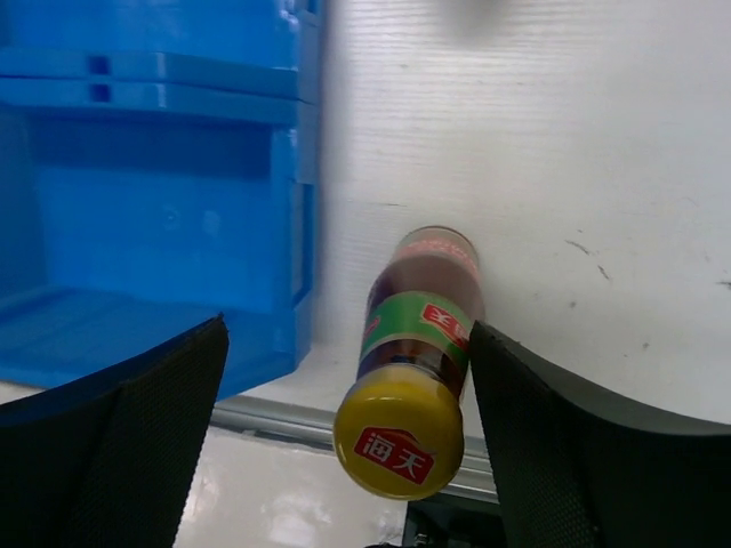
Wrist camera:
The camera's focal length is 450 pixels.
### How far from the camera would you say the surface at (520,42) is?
24.4 cm

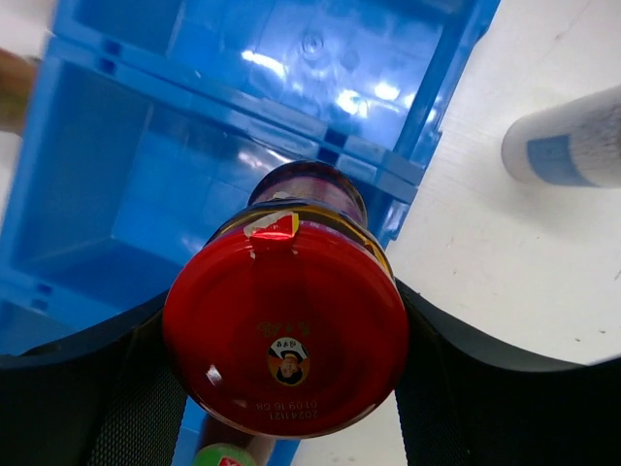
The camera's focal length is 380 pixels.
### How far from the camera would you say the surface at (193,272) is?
9.7 cm

